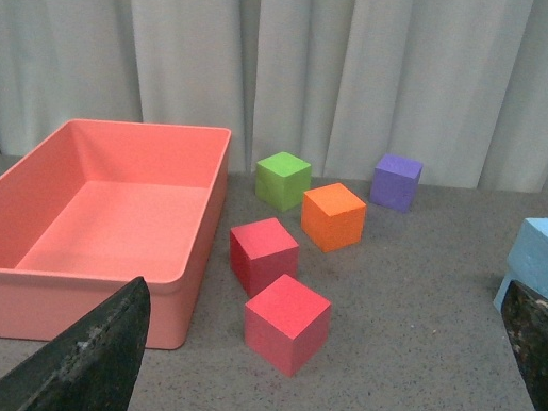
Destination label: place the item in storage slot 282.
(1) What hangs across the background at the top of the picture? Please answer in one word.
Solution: Curtain
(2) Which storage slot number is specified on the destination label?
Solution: The label specifies storage slot 282.
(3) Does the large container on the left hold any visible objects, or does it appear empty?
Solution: The container appears empty.
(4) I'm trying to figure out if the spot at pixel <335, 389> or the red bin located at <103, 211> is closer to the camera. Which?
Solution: spot at pixel <335, 389>
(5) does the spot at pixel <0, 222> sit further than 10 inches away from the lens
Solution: Yes.
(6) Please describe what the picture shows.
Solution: The picture shows an open salmon-coloured bin on the left of a speckled grey surface, with several cubes in green, orange, purple, red and light blue to its right, a pale curtain behind them, and dark gripper fingers at the lower edges.
